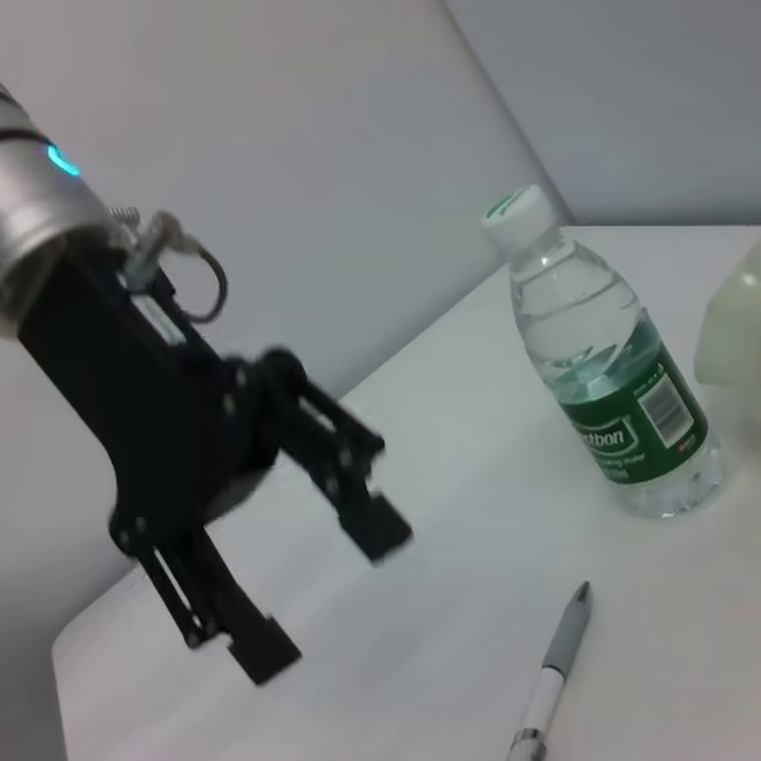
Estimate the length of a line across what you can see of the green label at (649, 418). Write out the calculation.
Real size ≈ 5.5 cm
Edge pixels: (592, 453), (691, 394)
Size in the image = √((691 − 592)² + (453 − 394)²) = 115 px
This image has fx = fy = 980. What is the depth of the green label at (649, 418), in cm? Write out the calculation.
Distance = focal length × real size ÷ size in the image = 980 × 5.5 ÷ 115 = 46.9 cm
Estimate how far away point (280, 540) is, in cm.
73.5
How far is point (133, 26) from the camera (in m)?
0.796
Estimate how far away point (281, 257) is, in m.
0.883
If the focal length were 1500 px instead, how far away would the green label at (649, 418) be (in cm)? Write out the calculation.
Distance = focal length × real size ÷ size in the image = 1500 × 5.5 ÷ 115 = 71.7 cm
